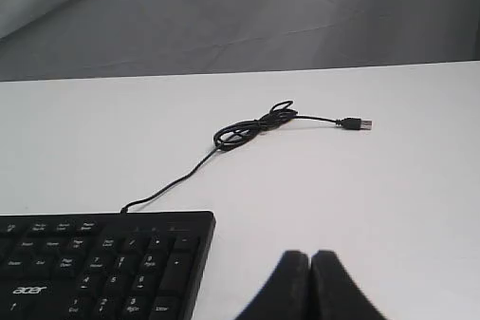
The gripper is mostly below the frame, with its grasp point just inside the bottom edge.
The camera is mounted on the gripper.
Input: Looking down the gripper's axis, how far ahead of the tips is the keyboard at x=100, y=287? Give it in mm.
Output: About 154mm along the axis.
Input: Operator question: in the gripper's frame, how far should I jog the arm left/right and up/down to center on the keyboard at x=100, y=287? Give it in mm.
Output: Shift 127mm left and 94mm down.
